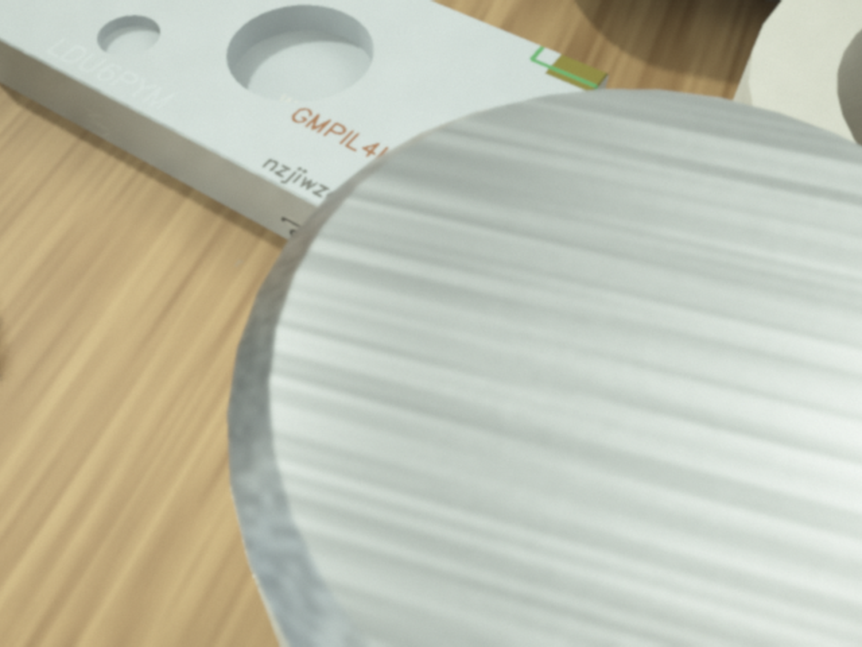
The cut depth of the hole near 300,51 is 8 millimeters.
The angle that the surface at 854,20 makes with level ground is 0°.
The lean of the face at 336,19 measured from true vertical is 0°.
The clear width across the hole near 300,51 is 38 millimeters.
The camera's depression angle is 56°.
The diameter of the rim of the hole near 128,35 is 17 millimeters.
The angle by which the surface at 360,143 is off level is 0°.
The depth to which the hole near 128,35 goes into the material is 3 millimeters.
